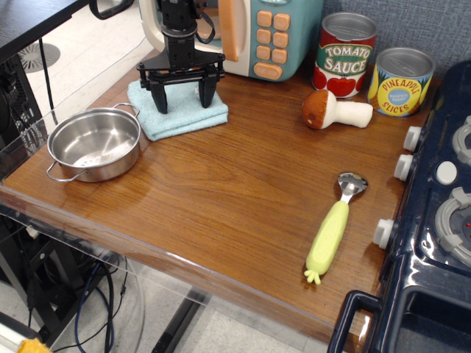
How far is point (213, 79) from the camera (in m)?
0.533
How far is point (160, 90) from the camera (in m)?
0.526
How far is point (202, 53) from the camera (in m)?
0.530
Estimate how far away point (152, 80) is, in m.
0.517
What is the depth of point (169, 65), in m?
0.513
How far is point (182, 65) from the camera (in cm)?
51.1
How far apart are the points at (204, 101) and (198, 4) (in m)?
0.130
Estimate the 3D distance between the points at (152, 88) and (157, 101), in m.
0.021
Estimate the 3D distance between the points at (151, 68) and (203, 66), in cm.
6.7
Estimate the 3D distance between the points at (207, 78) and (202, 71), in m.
0.014
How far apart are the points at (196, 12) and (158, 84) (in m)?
0.099
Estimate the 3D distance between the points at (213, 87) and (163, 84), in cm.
5.9
